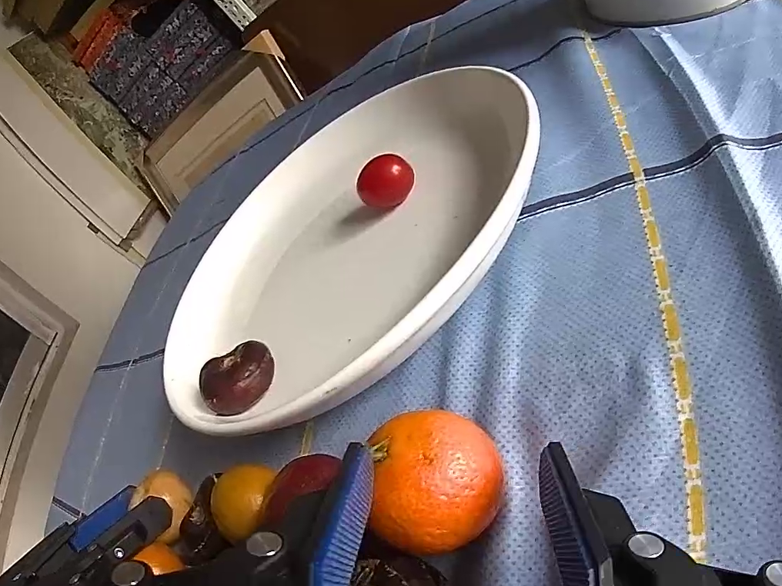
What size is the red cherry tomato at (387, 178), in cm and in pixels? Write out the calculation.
Physical size ≈ 3.3 cm
Opposite edges: (367, 207), (402, 158)
Size in pixels = sqrt((402 - 367)^2 + (207 - 158)^2) = 60 px
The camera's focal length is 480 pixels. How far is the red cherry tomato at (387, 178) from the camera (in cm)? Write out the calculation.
Distance = focal length * physical size / size in pixels = 480 * 3.3 / 60 = 26.4 cm
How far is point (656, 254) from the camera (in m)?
0.16
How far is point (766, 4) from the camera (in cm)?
20.6
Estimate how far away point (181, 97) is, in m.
1.16
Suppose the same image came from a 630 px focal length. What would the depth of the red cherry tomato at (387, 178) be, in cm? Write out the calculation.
Distance = focal length * physical size / size in pixels = 630 * 3.3 / 60 = 34.6 cm
